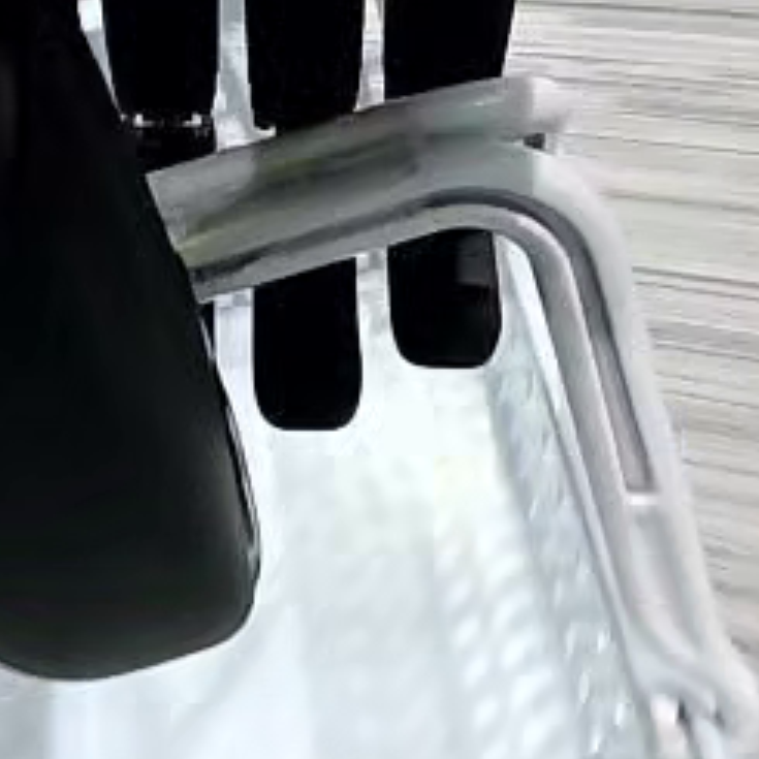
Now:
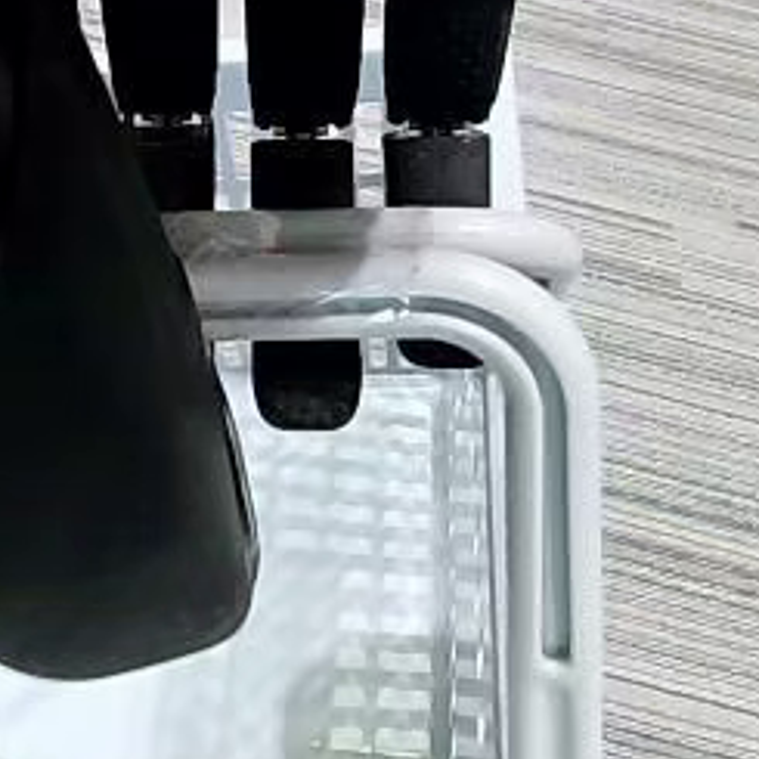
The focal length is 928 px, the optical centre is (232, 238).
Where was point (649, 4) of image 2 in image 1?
out of view
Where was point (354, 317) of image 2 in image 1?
moved
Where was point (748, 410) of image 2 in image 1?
out of view
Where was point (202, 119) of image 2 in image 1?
on the gripper
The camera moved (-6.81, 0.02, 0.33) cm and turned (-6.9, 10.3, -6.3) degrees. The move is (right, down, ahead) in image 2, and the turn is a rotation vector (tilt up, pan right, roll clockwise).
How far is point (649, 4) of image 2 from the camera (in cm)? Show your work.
In image 1: out of view, so can't triangulate
Depth ≈ 115.8 cm
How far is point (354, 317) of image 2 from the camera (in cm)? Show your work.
In image 1: it moved, so can't triangulate
Depth ≈ 9.9 cm
